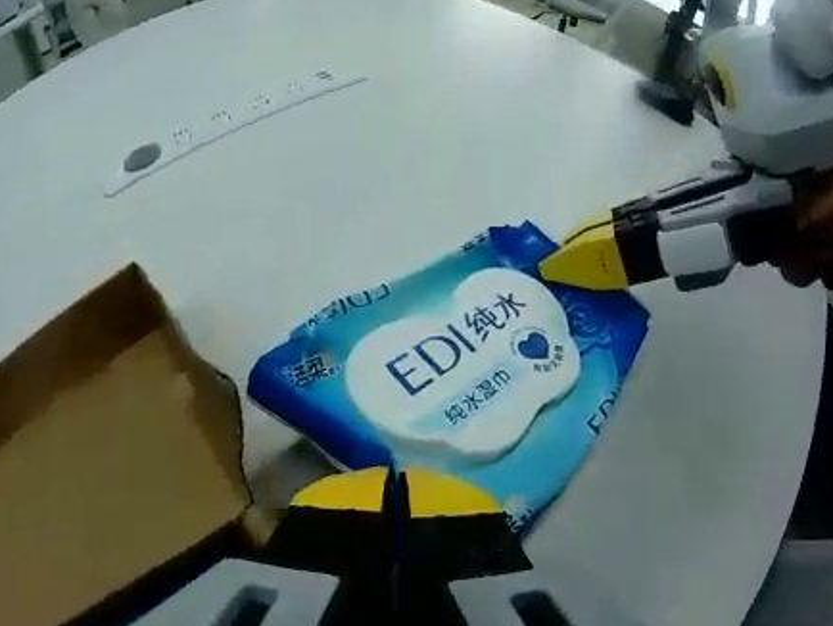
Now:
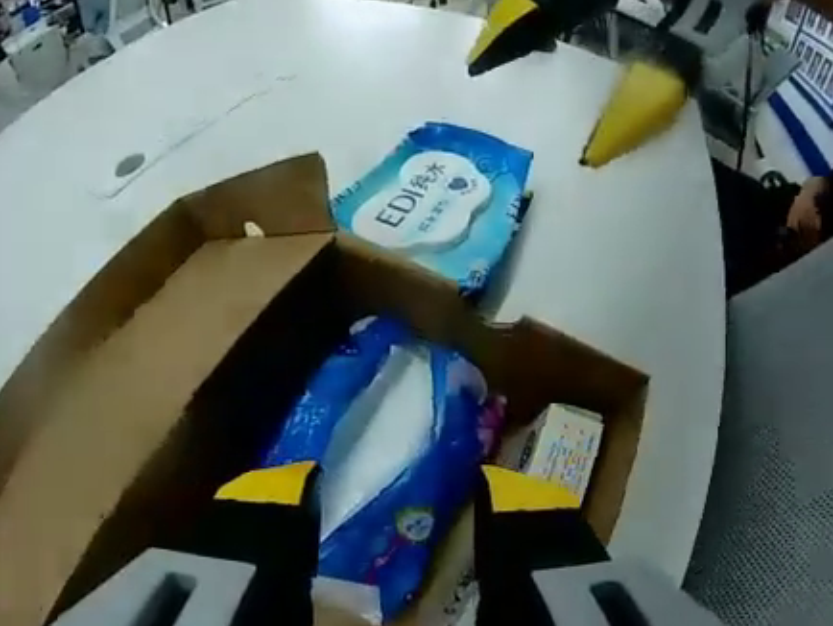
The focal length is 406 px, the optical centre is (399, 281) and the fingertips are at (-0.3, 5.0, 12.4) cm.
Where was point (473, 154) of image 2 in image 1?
[567, 299]
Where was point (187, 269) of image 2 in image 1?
[130, 363]
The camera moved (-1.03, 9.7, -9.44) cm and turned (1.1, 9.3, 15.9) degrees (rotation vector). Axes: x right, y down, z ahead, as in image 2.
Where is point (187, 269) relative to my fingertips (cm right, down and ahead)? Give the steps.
Match in image 1: (130, 363)
Lens distortion: too large to triangulate
Depth by eye ≈ 24.8 cm
Right of the camera ≈ -14.4 cm
Down from the camera ≈ -0.8 cm
From the fingertips = (right, down, depth) - fingertips = (-14.4, -0.8, 24.8) - (-0.3, 5.0, 12.4) = (-14.1, -5.8, 12.4) cm
Is that point where the fingertips would close? no
